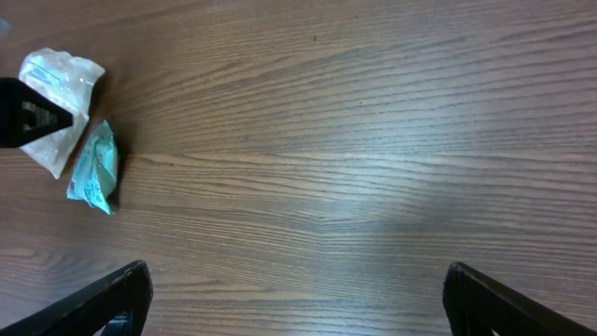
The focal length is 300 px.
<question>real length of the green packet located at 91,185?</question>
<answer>Best guess, 0.10 metres.</answer>
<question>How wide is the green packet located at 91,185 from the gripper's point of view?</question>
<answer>I'd estimate 0.05 metres.</answer>
